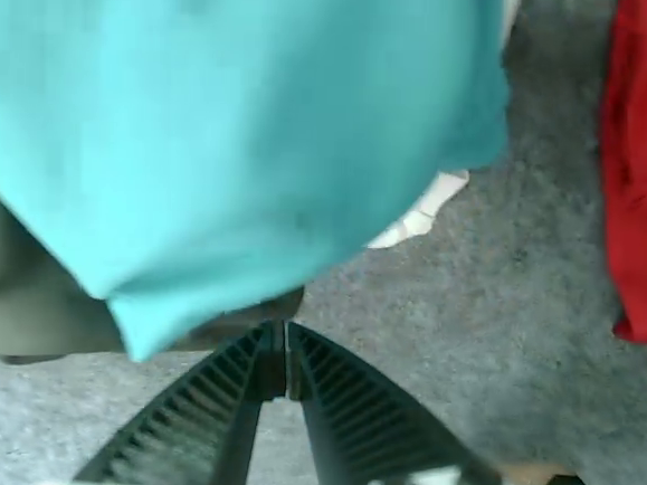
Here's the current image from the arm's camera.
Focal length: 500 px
<question>Does point column 549, row 428 sit beyond the 0.3 meters mark from the camera?</question>
<answer>no</answer>
<question>Say how much deeper point column 466, row 358 sits than the teal shirt at column 237, row 125.</question>
<answer>0.116 meters</answer>
<question>I'm checking: point column 276, row 371 further than 0.07 meters from the camera?</question>
<answer>yes</answer>
<question>Distance of point column 447, row 89 from the lens?</question>
<answer>0.129 meters</answer>
<question>Depth reading at point column 236, row 263?</question>
<answer>0.140 meters</answer>
<question>How much distance separates the camera from point column 225, row 60?</question>
<answer>0.117 meters</answer>
<question>the camera and point column 387, row 181 less than 0.09 meters apart?</question>
<answer>no</answer>
